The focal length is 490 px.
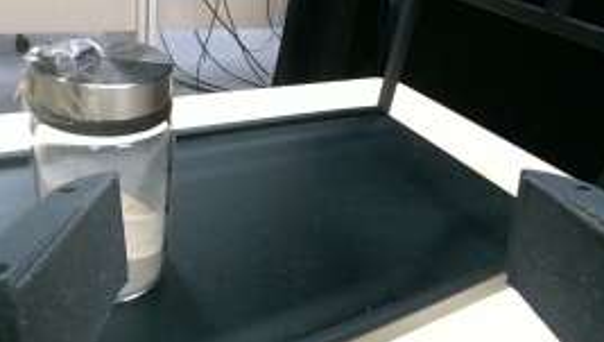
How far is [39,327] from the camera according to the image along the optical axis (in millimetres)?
67

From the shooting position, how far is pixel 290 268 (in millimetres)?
265

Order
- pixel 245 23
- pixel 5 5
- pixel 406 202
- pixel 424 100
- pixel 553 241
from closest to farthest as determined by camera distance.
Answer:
pixel 553 241 → pixel 406 202 → pixel 424 100 → pixel 5 5 → pixel 245 23

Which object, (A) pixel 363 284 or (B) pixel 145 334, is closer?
(B) pixel 145 334

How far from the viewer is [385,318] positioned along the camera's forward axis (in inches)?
9.43

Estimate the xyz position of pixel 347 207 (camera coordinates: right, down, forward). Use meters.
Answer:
(0.029, 0.023, 0.323)

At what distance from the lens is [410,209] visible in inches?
13.09

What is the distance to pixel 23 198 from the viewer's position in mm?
271

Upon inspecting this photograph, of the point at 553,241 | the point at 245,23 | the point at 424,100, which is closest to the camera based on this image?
the point at 553,241

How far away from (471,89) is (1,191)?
105.0 cm

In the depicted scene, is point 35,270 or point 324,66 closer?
point 35,270

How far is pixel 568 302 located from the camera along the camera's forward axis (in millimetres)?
87

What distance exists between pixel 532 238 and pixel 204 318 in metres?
0.166

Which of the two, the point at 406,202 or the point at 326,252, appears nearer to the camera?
the point at 326,252

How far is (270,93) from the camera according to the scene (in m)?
0.485

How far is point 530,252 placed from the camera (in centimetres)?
9.7

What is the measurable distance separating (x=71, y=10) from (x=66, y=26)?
0.051 metres

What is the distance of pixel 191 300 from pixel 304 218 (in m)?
0.095

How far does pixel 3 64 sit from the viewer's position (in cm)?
187.4

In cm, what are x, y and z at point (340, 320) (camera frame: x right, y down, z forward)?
(1.8, 7.2, 24.1)

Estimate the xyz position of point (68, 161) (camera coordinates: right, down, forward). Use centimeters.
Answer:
(-8.9, -0.3, 18.2)

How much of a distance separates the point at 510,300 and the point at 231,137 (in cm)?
21.7

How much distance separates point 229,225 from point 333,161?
11.3 cm
